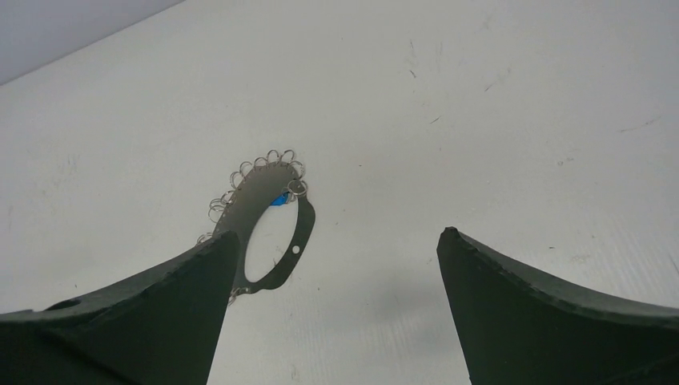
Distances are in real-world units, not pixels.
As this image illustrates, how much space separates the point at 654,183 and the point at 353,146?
295mm

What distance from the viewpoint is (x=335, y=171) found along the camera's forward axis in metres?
0.412

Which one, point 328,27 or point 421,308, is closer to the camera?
point 421,308

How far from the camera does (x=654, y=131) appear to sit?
12.90 inches

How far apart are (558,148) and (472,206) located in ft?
0.340

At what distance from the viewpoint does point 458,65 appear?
1.326 feet

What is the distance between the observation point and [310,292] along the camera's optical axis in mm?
380

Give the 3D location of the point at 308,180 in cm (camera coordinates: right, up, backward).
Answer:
(-3.8, 1.7, -41.9)

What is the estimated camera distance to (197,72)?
1.723 ft

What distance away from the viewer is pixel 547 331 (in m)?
0.072

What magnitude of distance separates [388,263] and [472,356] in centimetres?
25.2

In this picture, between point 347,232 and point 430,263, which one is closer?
point 430,263

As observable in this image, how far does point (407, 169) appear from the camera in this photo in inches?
15.23

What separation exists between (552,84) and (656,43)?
101 millimetres

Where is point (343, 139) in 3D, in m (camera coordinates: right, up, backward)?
(0.005, 0.067, -0.421)

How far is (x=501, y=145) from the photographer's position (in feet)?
1.197

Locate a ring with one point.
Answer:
(261,189)

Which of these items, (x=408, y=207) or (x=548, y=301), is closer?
(x=548, y=301)
